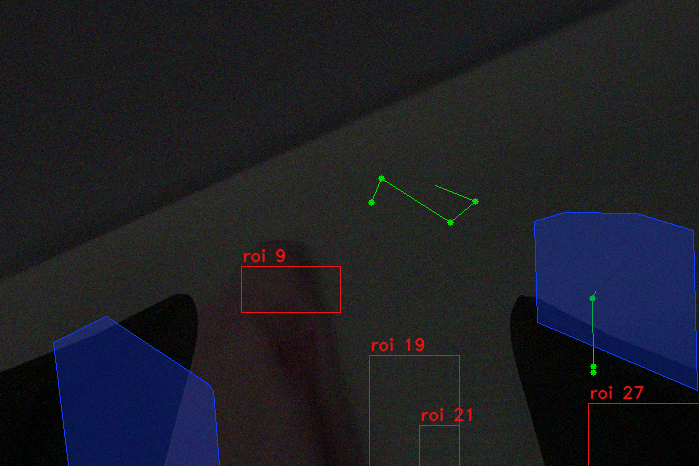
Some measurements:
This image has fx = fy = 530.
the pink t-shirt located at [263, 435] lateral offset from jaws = Left 5 centimeters.
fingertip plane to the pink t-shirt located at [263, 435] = 3 centimeters.
